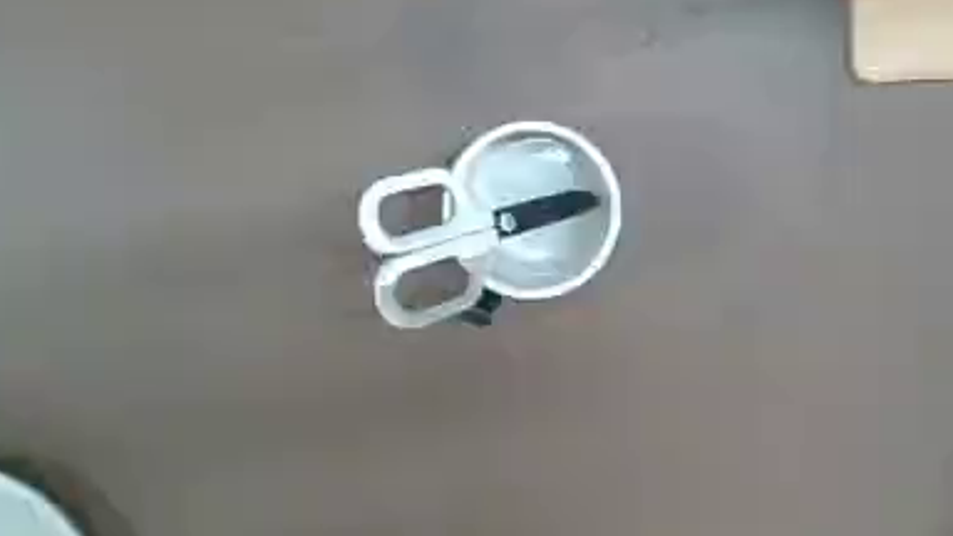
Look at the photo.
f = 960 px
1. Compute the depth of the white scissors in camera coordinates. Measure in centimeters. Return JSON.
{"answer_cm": 52.7}
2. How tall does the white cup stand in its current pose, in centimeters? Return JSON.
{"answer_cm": 8.6}
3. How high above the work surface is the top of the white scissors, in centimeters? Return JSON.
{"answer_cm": 8.7}
